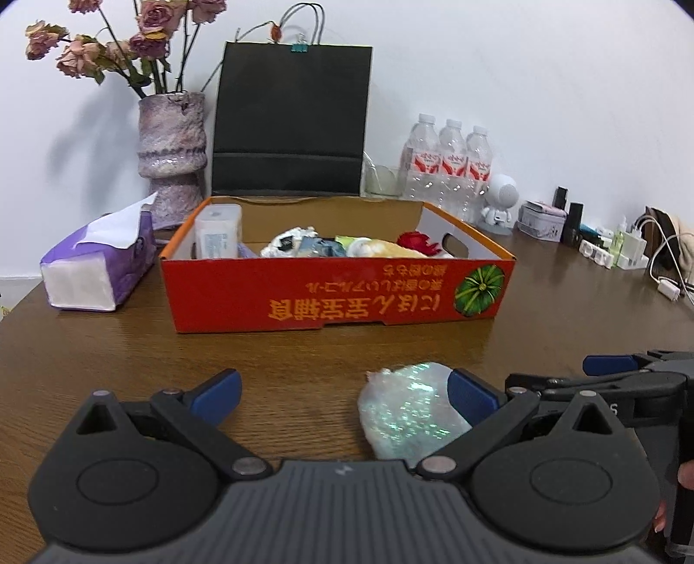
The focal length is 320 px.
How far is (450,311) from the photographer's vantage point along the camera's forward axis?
0.303 m

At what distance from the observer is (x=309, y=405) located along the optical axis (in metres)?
0.206

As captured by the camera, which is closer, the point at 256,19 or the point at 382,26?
the point at 256,19

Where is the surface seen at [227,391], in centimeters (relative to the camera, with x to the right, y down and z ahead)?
(-4.8, 4.1, 12.2)

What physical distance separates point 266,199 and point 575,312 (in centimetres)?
45.2

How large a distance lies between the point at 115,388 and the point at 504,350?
13.00 inches

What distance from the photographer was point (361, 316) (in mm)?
284

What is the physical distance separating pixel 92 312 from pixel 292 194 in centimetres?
36.2

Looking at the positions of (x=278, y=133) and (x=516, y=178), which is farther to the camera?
(x=516, y=178)

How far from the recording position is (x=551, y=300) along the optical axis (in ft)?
1.255

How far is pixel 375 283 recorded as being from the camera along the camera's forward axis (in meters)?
0.267

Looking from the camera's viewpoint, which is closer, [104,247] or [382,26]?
[104,247]

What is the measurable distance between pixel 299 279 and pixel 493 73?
668 millimetres

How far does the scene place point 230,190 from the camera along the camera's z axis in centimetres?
49.6

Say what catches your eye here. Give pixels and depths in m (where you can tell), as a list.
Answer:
- purple tissue pack (100, 269): 0.244 m
- red cardboard box (338, 291): 0.263 m
- iridescent crinkled packet (408, 408)
- white rectangular container (217, 234): 0.278 m
- black paper bag (291, 122): 0.468 m
- red flower (419, 243)

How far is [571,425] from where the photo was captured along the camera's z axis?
0.065m

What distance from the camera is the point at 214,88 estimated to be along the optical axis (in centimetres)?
48.8

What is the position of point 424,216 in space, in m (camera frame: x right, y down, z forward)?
(0.122, -0.116, 0.477)
